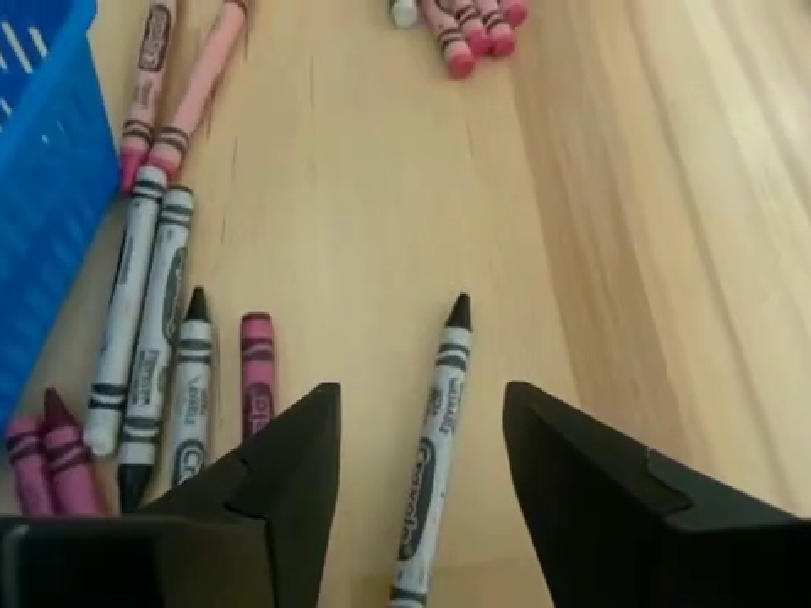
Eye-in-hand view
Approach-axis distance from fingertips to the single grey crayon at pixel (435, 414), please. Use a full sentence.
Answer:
The gripper's remaining advance to be level with the single grey crayon at pixel (435, 414) is 2.8 centimetres.
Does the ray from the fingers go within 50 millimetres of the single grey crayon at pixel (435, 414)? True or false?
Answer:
True.
